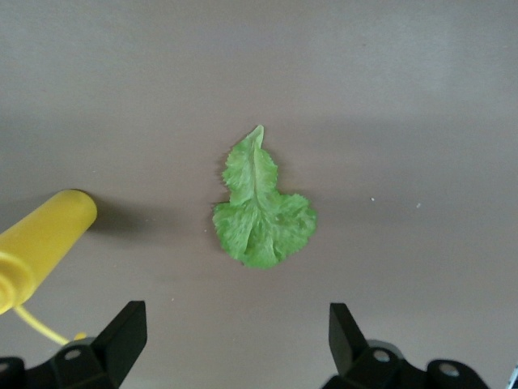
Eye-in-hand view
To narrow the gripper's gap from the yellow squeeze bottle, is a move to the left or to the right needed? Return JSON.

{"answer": "left"}

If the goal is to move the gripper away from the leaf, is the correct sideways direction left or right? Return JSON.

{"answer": "left"}

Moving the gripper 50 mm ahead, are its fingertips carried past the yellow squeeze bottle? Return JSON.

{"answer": false}

